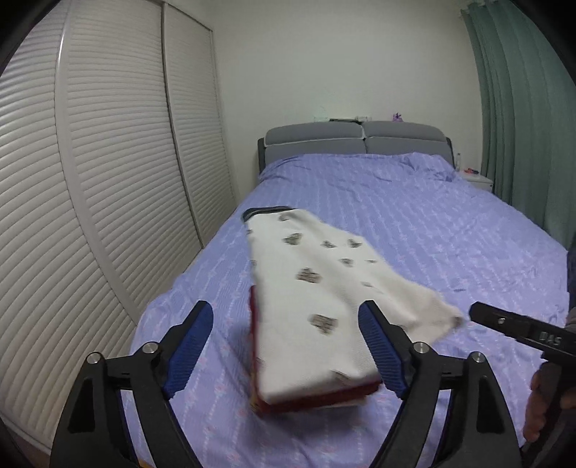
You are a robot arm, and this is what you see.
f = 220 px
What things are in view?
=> Bed, lilac sheet, folded fabric, headboard, curtain, ribbed doors, grippers
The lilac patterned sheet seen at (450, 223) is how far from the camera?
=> about 669 mm
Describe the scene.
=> A bedroom has a large bed covered with a lilac patterned sheet and a grey padded headboard against a pale wall. A bundle of folded fabric, white with grey motifs on top, sits on the bed. Ribbed pale doors stand on the left, a green curtain hangs on the right, and dark gripper parts show at the lower edge and right side.
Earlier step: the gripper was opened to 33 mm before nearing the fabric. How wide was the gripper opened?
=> 33 mm
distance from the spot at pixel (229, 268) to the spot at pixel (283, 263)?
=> about 452 mm
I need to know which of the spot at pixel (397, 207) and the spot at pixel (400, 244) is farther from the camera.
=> the spot at pixel (397, 207)
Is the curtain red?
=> No, the curtain is green.
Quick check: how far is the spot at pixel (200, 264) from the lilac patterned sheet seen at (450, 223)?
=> about 911 mm
